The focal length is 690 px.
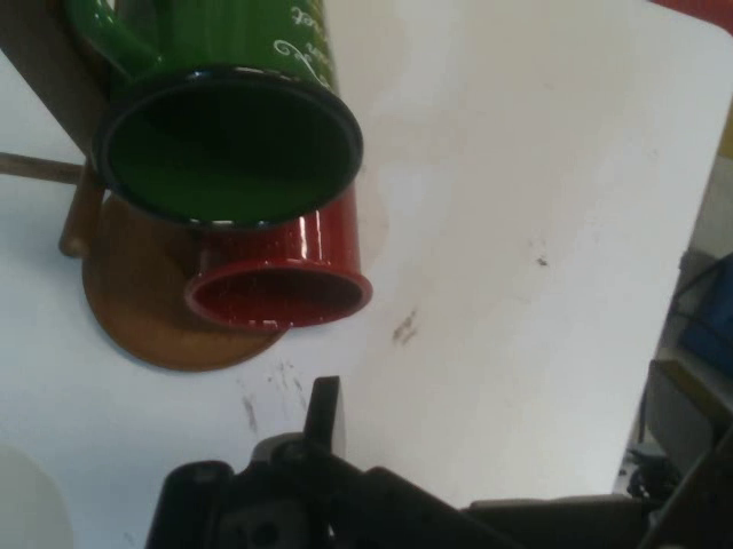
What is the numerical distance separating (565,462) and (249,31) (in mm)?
334

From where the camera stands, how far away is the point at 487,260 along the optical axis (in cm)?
47.4

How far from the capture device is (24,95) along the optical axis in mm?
510

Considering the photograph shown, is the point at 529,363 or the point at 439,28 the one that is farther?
the point at 439,28

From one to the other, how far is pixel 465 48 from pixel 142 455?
0.368m

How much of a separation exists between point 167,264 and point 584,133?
30.8 centimetres

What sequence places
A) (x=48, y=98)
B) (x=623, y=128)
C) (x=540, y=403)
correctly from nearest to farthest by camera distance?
(x=48, y=98), (x=540, y=403), (x=623, y=128)

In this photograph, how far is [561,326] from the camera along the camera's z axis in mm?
460

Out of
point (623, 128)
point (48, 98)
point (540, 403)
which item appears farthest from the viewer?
point (623, 128)

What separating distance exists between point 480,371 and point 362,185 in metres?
0.153

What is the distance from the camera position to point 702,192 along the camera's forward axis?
0.494 meters

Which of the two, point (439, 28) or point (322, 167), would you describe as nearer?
point (322, 167)

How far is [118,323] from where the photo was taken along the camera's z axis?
1.443 ft

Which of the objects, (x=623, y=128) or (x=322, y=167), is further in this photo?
(x=623, y=128)

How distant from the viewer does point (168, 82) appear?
203 mm

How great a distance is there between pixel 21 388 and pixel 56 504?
0.251ft

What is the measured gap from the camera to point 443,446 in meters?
0.435

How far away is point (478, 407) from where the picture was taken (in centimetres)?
44.3

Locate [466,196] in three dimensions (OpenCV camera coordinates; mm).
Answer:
(70, -55, 489)

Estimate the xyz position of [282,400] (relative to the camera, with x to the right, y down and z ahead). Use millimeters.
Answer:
(-54, 81, 441)

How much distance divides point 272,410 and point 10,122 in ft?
0.929

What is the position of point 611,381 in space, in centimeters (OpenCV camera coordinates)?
(15.7, 7.0, 45.0)

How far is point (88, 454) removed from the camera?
0.428 meters
